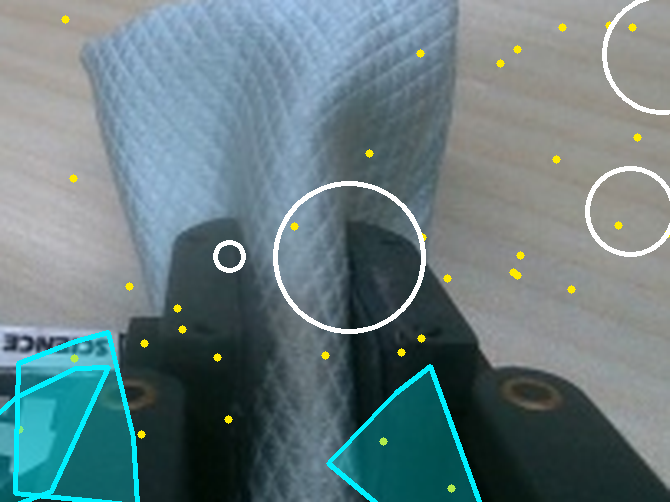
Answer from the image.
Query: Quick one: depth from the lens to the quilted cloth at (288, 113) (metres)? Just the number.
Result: 0.097
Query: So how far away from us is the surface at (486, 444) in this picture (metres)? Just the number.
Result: 0.070
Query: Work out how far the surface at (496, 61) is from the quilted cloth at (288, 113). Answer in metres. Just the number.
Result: 0.083
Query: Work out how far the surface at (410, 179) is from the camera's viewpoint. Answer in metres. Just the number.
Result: 0.123
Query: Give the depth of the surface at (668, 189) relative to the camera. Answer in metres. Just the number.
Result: 0.155
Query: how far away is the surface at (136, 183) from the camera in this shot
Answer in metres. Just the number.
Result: 0.120
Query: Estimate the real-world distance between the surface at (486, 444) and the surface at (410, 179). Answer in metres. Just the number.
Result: 0.061
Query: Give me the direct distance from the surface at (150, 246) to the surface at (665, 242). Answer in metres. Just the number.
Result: 0.100
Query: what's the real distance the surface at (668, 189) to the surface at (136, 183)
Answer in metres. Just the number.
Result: 0.106
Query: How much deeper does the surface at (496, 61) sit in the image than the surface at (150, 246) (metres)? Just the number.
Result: 0.046
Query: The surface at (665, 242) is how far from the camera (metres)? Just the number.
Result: 0.151
